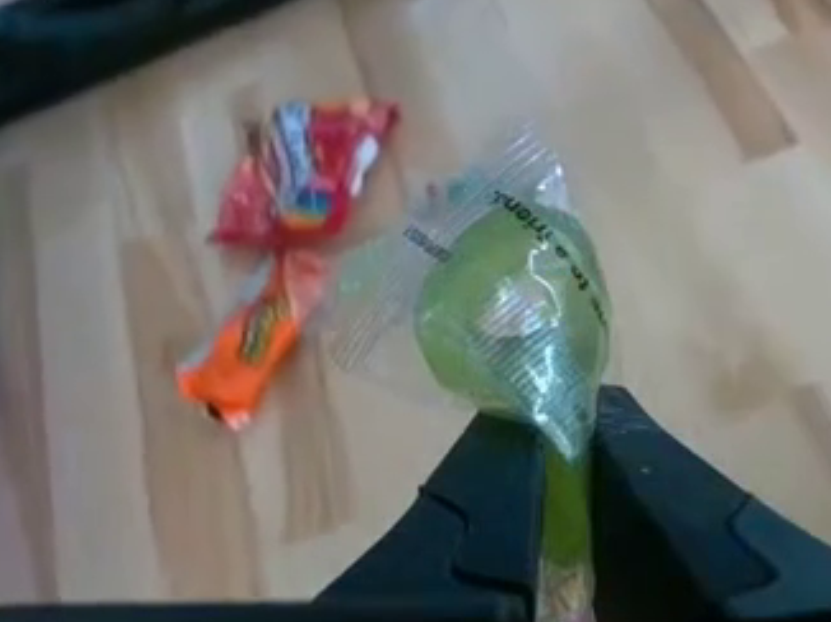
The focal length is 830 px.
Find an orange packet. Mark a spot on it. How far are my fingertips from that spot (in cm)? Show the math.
Where the fingertips would meet: at (581, 437), depth: about 10.9 cm
Orange packet: at (225, 376), depth: about 34.2 cm
Forward = object depth - fingertip depth = 34.2 - 10.9 = 23.3 cm
Right of the fingertips: about -12.4 cm
Down from the fingertips: about 1.5 cm
Straight-line distance = sqrt(forward^2 + right^2 + down^2) = sqrt(23.3^2 + (-12.4)^2 + 1.5^2) = 26.4 cm
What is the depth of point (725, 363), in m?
0.32
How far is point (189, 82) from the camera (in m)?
0.44
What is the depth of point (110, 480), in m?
0.35
